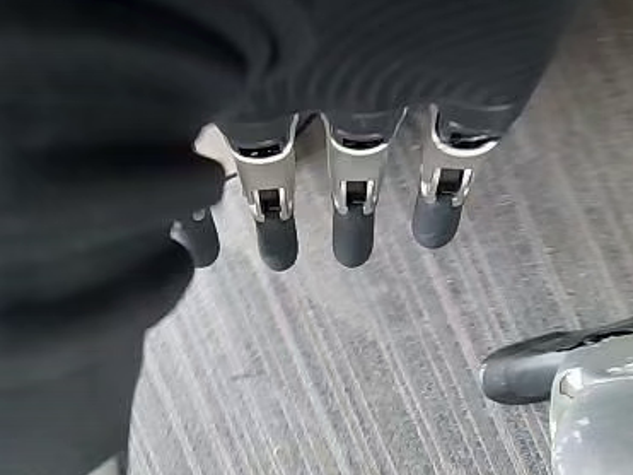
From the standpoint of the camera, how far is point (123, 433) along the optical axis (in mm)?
67

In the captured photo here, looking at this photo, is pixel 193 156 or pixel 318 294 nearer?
pixel 193 156

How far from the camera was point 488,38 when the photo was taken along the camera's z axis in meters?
0.086

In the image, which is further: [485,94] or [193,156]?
[485,94]

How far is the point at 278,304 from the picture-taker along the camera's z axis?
25.49 inches

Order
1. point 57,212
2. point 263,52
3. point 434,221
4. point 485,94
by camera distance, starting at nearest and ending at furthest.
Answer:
point 57,212, point 263,52, point 485,94, point 434,221

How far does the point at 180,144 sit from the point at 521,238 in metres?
0.577

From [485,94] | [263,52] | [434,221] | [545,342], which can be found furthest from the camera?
[545,342]

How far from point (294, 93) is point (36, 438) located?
6.3 centimetres

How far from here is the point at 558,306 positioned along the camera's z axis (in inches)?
22.94

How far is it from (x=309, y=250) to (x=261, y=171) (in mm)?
492

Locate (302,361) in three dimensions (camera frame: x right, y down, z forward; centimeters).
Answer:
(-1.7, 15.1, 64.0)

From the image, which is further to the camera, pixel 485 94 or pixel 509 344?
pixel 509 344

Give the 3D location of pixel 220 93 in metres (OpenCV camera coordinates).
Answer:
(-0.012, -0.017, 0.070)

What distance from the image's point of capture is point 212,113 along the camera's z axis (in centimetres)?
7.2

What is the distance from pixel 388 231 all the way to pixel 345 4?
56.0 cm

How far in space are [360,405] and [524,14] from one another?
0.591 m

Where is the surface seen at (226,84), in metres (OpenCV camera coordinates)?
(-0.011, -0.018, 0.070)

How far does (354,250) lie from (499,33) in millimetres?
147

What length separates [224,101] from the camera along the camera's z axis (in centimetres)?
7.3

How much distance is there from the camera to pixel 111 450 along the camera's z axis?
6.5cm

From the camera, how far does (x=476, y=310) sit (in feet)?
1.974

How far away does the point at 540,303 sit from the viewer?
1.926ft
